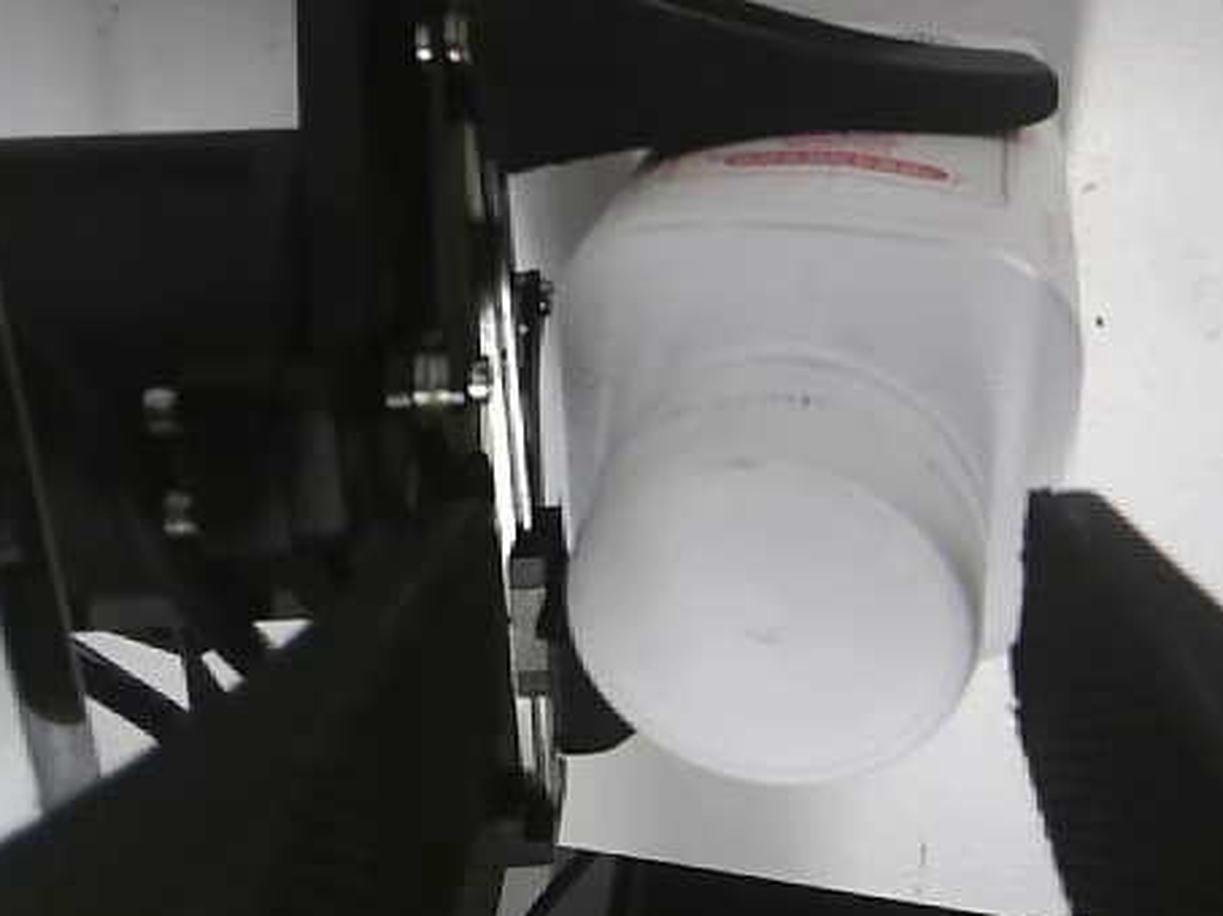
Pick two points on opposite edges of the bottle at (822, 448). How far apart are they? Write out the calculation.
Real size ≈ 6.8 cm
Edges: (810, 137), (835, 777)
Size in pixels = √((835 - 810)² + (777 - 137)²) = 640 px
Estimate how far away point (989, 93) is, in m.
0.16
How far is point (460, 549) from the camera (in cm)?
10.6
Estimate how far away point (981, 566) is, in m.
0.12
